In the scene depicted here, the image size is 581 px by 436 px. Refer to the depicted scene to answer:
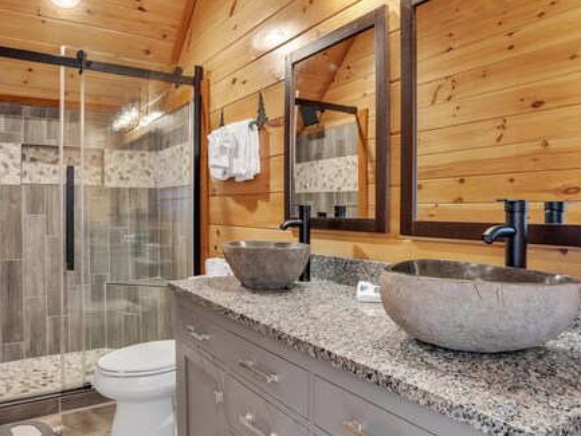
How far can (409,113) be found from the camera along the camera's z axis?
1.50 metres

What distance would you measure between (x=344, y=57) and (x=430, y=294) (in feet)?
3.88

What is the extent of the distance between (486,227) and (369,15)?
87 cm

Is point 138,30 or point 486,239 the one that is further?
point 138,30

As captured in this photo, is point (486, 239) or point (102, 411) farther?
point (102, 411)

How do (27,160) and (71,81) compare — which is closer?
(71,81)

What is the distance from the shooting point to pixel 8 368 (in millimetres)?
3221

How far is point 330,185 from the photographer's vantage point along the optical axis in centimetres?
186

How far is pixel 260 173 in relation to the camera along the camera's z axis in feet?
7.67

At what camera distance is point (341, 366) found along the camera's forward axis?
917 mm

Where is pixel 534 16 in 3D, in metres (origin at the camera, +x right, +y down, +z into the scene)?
(0.62, -0.51, 1.20)

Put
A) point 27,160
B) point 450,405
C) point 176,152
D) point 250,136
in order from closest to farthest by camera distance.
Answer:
point 450,405, point 250,136, point 176,152, point 27,160

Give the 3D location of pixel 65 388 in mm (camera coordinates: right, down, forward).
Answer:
(-1344, 1014, 2639)

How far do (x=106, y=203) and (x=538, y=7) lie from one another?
2.36 metres

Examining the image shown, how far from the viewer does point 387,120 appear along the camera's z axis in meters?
1.58

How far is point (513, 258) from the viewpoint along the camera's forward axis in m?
1.09

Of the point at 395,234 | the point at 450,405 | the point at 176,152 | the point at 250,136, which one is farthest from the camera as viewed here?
the point at 176,152

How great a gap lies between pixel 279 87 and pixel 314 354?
1.49 m

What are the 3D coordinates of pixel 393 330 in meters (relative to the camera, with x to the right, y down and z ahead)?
(0.24, 0.27, 1.10)

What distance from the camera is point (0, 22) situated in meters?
2.66

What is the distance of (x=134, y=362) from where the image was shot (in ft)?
6.99

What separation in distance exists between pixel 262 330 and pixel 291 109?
1.17 metres

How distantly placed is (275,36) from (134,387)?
69.4 inches
